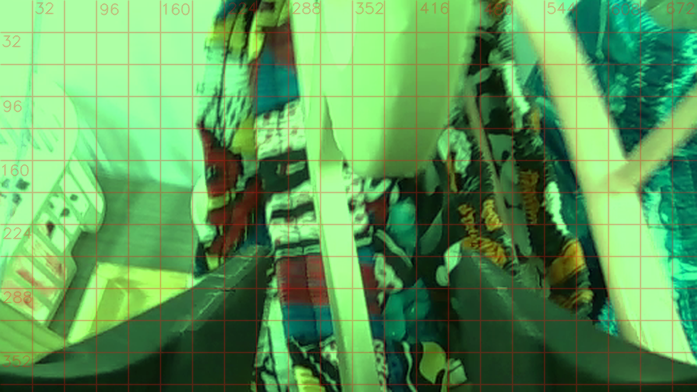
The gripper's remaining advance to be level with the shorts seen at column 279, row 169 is 2 inches.
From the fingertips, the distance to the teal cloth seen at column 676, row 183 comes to 8 inches.
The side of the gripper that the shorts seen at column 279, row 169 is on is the left.
